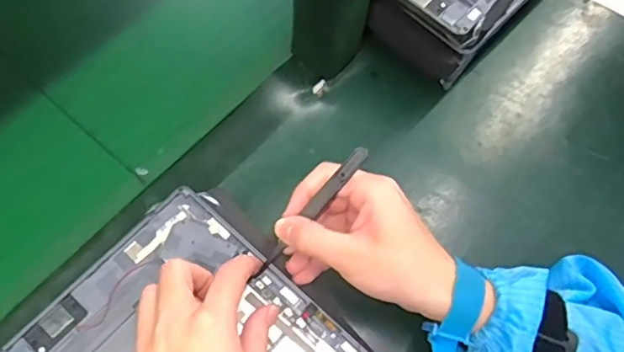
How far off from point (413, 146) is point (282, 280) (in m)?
0.163

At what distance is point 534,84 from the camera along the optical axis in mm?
499

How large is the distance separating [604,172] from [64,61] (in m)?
0.482

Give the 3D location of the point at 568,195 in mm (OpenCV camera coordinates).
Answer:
(215, 17, 461)

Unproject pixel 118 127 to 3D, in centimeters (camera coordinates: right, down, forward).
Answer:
(-16.3, -4.1, 46.2)

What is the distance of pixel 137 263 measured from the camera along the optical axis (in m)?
0.377

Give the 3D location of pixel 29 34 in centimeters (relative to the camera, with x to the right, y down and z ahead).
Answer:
(-25.6, -12.7, 49.8)

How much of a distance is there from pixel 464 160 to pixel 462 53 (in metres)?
0.088

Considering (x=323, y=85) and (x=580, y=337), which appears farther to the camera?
(x=323, y=85)

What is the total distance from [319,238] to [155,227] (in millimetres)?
123

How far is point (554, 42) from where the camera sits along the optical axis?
520mm

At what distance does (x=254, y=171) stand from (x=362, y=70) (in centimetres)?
13.2

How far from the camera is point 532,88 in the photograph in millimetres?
499

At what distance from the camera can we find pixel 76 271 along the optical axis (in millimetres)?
391

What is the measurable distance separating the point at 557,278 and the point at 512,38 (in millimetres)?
231

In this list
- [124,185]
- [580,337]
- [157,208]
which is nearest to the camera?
[580,337]

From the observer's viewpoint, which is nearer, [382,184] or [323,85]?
[382,184]

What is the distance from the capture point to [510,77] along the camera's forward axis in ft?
1.656

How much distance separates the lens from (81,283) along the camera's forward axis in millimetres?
368

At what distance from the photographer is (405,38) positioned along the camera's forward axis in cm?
44.5

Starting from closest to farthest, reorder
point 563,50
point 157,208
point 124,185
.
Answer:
point 157,208
point 124,185
point 563,50

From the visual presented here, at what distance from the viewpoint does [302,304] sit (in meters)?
0.373

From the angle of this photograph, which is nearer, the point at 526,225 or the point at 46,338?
the point at 46,338
